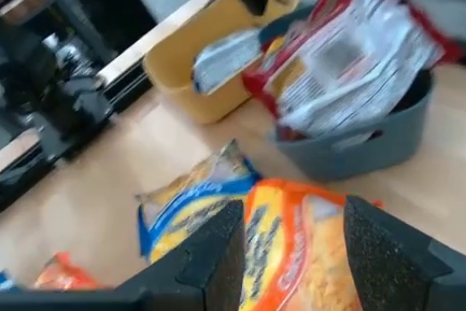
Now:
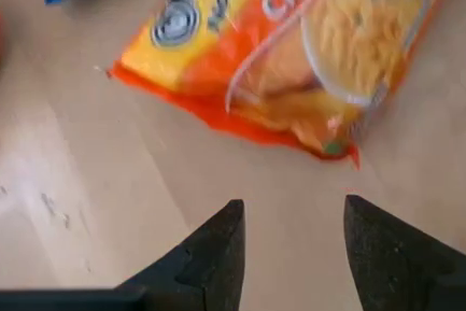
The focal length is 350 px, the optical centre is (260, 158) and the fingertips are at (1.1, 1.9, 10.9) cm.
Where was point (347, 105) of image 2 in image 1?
out of view
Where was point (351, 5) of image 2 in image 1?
[320, 278]
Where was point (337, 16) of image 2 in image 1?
[315, 284]
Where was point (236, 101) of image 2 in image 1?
out of view
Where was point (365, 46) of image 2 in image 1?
[332, 296]
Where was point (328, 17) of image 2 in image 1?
[311, 285]
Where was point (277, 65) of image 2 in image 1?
out of view
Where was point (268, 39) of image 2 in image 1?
[284, 300]
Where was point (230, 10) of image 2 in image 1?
[262, 288]
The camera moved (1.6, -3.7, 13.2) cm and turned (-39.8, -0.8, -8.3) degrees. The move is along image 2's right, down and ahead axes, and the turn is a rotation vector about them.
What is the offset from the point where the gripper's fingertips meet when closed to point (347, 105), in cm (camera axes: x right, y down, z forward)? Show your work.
Match in image 1: out of view, so can't triangulate
Estimated depth ≈ 12.5 cm
Right of the camera = (x - centre x) * depth / focal length = (347 - 260) * 12.5 / 350 = 3.1 cm
Down from the camera = (y - centre y) * depth / focal length = (105 - 158) * 12.5 / 350 = -1.9 cm
From the fingertips = (right, down, depth) - fingertips = (3.1, -1.9, 12.5) - (1.1, 1.9, 10.9) = (2.0, -3.8, 1.6) cm
Between the fingers? no
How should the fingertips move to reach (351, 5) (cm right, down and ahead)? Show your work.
Match in image 1: (320, 278)
Lens distortion: small
Without the rotation = (320, 278) rotated by (39.8, 0.8, 8.3) degrees = (326, 34)
Parallax in y = 34 - 5 = 29 px
Pixels from centre = 34 - 158 = -124 px
Depth = (focal length * move down - pixels from centre * move ahead) / parallax = (350 * (-3.7) - (-124) * 13.2) / 29 = (-1295 - (-1636.8)) / 29 = 341.8 / 29 = 11.8 cm
Right of the camera = (x - centre x) * depth / focal length = (351 - 260) * 11.8 / 350 = 3.1 cm
Down from the camera = (y - centre y) * depth / focal length = (5 - 158) * 11.8 / 350 = -5.2 cm
From the fingertips = (right, down, depth) - fingertips = (3.1, -5.2, 11.8) - (1.1, 1.9, 10.9) = (2.0, -7.1, 0.9) cm
Between the fingers? no
